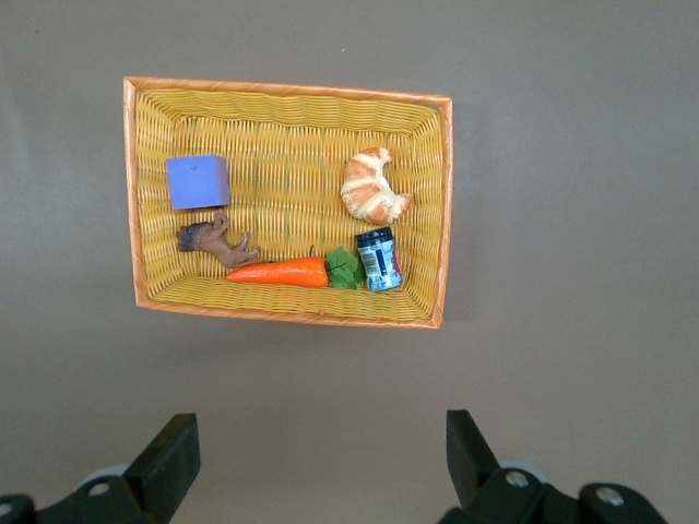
Q1. If a lidar swept both from the same distance, which of the brown basket at pixel (287, 139) or the cube at pixel (198, 179) would it hit with fewer beams?
A1. the cube

Q2. Would a sticker reading 'bigger of the pair' be misplaced if it went on the cube at pixel (198, 179) rather than the brown basket at pixel (287, 139)?
A2. yes

